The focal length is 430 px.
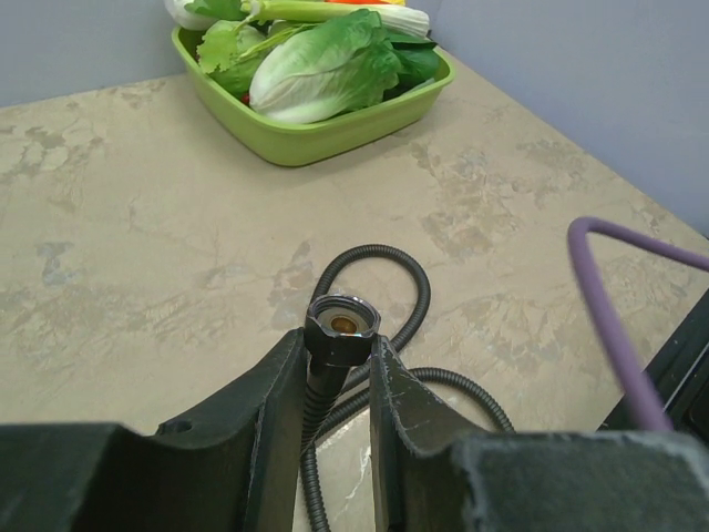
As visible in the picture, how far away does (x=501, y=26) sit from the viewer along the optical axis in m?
0.810

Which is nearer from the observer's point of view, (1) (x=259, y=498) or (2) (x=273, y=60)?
(1) (x=259, y=498)

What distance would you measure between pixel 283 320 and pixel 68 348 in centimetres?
18.4

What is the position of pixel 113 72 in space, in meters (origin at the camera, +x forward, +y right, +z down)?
(0.576, -0.335, -0.266)

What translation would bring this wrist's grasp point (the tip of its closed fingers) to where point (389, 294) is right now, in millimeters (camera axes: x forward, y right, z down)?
(318, 38, 2)

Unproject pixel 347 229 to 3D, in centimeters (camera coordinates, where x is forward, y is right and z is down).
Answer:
(51.1, -1.7, -4.7)

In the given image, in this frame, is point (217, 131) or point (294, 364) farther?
point (217, 131)

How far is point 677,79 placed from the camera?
2.089 ft

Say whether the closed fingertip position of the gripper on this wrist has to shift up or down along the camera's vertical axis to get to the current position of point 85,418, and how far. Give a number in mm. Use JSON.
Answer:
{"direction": "down", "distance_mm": 92}

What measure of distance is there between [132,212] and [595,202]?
62.8cm

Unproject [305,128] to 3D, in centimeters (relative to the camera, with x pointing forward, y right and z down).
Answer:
(48.3, -6.3, -15.8)

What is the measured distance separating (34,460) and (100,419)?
1.213ft

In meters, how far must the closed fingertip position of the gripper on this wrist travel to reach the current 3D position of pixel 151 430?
0.268

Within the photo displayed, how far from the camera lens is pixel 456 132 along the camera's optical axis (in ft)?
2.246

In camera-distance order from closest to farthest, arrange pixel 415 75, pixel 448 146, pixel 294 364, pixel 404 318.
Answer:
pixel 294 364
pixel 404 318
pixel 415 75
pixel 448 146

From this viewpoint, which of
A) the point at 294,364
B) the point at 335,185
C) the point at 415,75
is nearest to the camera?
the point at 294,364

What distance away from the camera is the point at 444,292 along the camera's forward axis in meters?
0.482

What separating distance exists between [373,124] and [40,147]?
1.310 ft

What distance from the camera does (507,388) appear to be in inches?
16.73

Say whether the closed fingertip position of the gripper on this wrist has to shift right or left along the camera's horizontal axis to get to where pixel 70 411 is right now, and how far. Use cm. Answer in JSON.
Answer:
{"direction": "left", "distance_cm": 22.1}

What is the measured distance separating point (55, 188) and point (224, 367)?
11.21 inches

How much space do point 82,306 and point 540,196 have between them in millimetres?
581

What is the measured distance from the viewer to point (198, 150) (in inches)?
21.37

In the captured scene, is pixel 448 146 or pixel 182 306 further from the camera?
pixel 448 146

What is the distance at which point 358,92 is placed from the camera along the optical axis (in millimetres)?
491

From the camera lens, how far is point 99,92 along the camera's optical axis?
573 mm

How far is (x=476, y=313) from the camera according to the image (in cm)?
47.3
